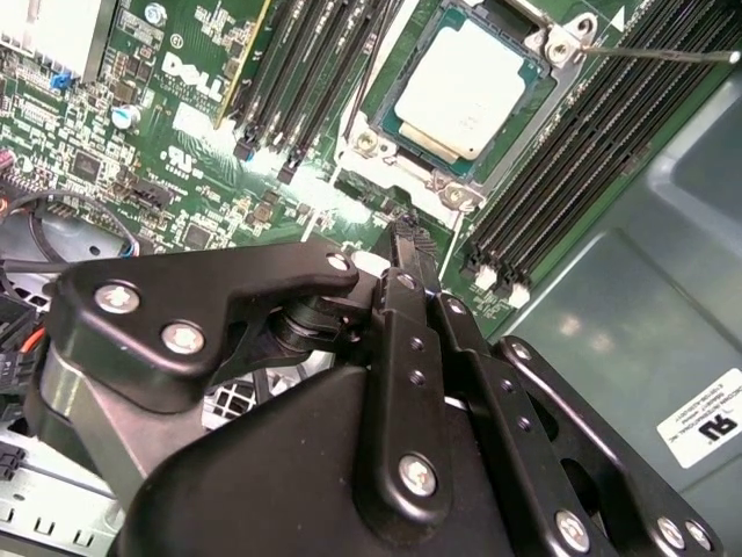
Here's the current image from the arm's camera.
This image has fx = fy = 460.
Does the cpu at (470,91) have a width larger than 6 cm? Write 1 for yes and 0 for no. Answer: 0
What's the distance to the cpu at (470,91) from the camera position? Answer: 185 mm
